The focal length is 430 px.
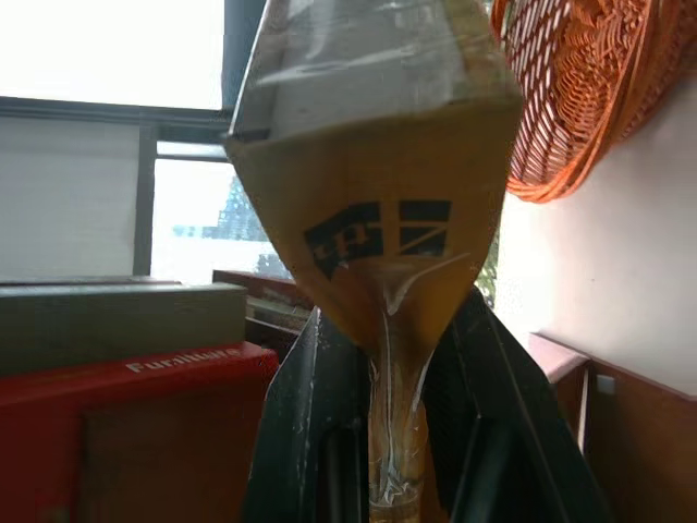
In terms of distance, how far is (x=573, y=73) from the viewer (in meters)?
0.347

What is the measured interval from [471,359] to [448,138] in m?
0.032

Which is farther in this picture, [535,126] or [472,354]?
[535,126]

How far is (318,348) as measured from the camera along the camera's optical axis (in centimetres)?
6.7

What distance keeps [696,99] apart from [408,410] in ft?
0.958

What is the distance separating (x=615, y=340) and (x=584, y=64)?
0.217 metres

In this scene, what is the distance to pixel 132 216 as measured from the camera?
0.770m

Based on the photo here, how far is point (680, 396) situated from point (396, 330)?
0.289m

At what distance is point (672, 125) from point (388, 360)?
30.5 centimetres

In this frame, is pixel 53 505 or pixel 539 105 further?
pixel 539 105

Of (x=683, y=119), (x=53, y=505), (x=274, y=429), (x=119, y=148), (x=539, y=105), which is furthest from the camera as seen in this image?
(x=119, y=148)

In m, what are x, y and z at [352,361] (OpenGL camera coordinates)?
(0.001, -0.015, -0.065)

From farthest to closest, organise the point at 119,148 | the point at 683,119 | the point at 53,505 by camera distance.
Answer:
the point at 119,148 > the point at 683,119 > the point at 53,505

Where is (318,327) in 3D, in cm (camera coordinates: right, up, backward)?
(-0.5, -1.1, -7.1)

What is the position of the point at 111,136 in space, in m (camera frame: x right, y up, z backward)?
(-0.427, 0.228, -0.766)

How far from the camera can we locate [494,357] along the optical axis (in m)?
0.064

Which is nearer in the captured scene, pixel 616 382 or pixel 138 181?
pixel 616 382

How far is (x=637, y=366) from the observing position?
301 millimetres

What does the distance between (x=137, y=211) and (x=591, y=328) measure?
2.402 ft

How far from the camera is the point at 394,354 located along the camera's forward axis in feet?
0.211

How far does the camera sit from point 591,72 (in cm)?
32.5

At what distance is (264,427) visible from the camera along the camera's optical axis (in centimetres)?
6.0

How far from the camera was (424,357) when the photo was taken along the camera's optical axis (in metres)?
0.065
